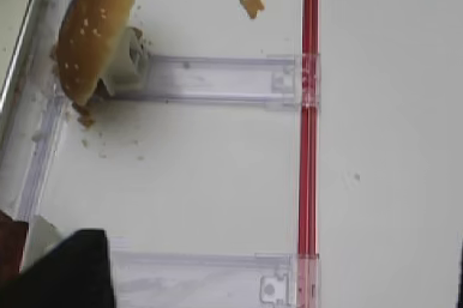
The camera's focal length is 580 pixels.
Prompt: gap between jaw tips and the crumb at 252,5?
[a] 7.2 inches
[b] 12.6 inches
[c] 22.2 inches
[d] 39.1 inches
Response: b

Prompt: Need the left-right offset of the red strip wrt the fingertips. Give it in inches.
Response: 0.6 inches to the right

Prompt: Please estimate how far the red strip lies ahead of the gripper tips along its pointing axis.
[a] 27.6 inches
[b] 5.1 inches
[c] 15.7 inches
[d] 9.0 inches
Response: d

